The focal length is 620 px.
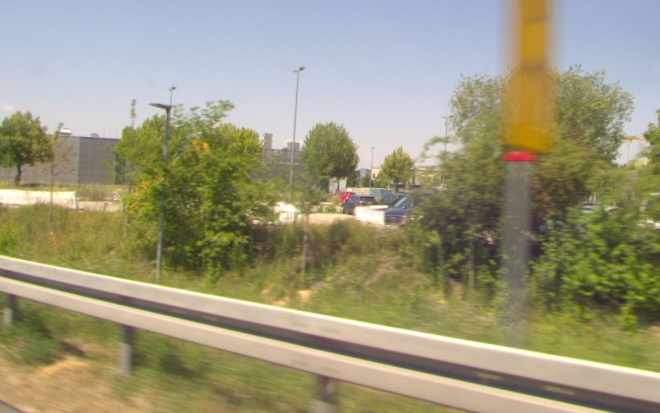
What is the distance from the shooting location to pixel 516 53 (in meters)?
2.41

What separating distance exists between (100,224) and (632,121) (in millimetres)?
24524

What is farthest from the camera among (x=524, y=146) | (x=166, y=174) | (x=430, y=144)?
(x=166, y=174)

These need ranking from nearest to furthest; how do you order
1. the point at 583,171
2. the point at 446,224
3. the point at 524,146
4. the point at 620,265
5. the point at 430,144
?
the point at 524,146 → the point at 620,265 → the point at 583,171 → the point at 446,224 → the point at 430,144

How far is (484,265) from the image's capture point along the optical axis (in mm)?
14858

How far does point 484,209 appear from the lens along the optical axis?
14216 mm

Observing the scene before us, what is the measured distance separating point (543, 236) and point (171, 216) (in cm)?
1054

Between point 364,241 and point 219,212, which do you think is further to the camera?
point 219,212

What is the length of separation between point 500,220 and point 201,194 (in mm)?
10737

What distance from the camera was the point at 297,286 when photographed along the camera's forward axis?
17.6 m

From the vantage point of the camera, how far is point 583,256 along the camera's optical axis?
12948mm

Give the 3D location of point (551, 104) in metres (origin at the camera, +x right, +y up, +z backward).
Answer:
(1.06, 0.47, -2.87)

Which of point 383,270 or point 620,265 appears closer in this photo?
point 620,265

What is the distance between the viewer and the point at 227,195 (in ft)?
62.6

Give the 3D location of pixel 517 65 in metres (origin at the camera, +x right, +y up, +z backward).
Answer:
(0.75, 0.54, -2.41)

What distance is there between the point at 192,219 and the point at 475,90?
16.8 meters

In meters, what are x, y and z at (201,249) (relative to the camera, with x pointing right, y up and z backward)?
(-3.66, -1.17, -19.14)

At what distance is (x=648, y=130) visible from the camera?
39.9m

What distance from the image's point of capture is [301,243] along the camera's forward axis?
1853 cm

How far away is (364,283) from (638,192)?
701cm

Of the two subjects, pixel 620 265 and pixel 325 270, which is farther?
pixel 325 270

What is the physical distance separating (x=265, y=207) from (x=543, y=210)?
313 inches

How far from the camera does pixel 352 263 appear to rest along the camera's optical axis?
16740 mm
